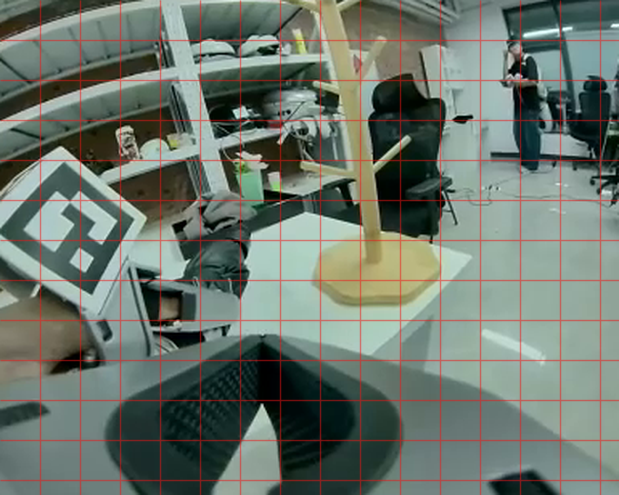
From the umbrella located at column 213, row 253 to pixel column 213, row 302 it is 103 mm.
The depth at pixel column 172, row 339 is 156 mm.
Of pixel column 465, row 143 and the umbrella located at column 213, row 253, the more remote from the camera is pixel column 465, row 143.
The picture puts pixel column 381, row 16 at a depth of 2373 mm.
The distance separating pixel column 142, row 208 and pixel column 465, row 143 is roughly 3983 mm.
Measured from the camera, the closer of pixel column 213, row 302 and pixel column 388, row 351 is pixel column 213, row 302.
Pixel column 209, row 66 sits 988 mm from the camera.
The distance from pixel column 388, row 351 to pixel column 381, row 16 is 3887 mm.
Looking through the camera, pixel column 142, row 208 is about 1516 mm away.
